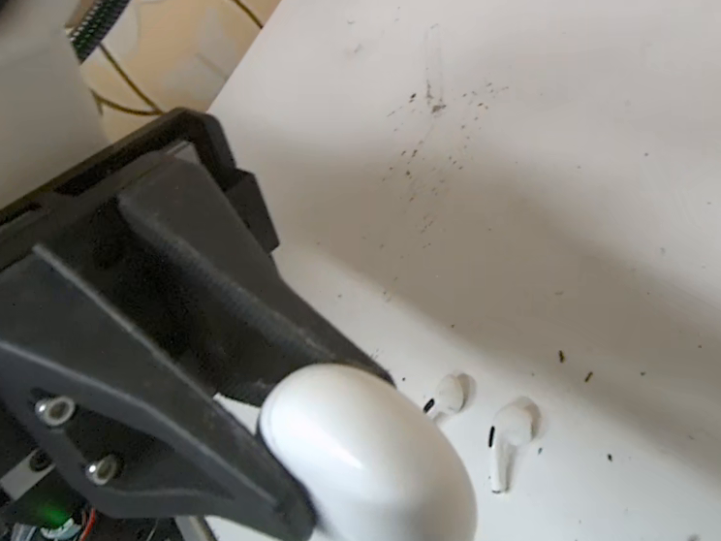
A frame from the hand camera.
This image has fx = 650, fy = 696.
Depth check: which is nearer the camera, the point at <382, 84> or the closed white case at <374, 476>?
the closed white case at <374, 476>
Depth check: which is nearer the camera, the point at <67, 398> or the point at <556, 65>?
the point at <67, 398>
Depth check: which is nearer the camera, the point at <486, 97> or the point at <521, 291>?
the point at <521, 291>
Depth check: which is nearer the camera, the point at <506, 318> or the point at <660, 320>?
the point at <660, 320>
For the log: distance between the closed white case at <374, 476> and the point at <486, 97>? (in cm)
approximately 30.2 cm
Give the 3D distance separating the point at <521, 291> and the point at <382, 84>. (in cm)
approximately 22.5 cm
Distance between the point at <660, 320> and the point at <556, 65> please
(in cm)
approximately 16.6 cm
